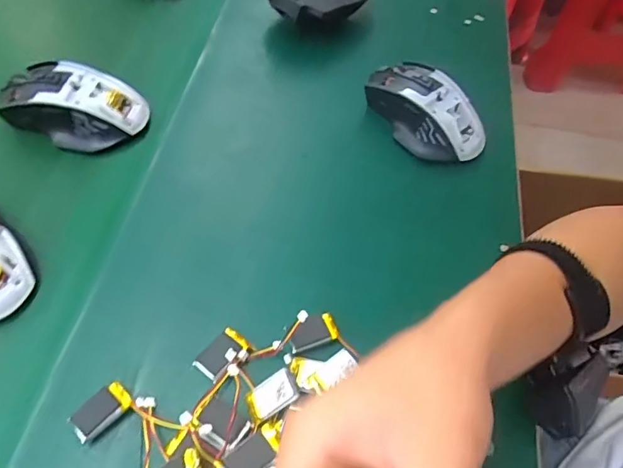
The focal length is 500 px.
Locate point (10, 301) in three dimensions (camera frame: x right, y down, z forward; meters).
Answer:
(-0.195, 0.044, 0.331)

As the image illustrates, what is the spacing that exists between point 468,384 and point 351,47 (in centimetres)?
39.1

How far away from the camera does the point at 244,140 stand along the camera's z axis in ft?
1.358

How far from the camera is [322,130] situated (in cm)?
43.4

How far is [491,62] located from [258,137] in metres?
0.306

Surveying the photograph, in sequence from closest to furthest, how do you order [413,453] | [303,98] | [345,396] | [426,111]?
[413,453]
[345,396]
[426,111]
[303,98]

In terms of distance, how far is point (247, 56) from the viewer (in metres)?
0.467

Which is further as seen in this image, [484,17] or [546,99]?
[546,99]

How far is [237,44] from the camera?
475 mm

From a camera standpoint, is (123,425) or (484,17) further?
(484,17)

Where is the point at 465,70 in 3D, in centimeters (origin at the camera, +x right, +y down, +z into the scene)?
(17.5, -18.5, 56.8)

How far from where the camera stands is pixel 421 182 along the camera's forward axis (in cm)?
42.7

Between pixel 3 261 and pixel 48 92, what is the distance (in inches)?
5.57

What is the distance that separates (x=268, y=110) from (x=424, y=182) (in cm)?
14.6

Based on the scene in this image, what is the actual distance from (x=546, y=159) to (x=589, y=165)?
16.5 cm

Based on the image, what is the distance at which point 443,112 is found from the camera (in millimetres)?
416

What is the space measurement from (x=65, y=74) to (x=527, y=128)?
1.539 m

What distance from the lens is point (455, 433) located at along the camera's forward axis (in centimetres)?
17.9

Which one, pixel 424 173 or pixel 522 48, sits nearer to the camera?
pixel 424 173

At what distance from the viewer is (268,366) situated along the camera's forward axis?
1.046 ft

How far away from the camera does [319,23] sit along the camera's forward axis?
1.557 ft

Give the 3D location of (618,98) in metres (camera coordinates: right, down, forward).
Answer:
(1.043, -0.459, 1.683)

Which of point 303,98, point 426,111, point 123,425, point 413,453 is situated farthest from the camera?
point 303,98
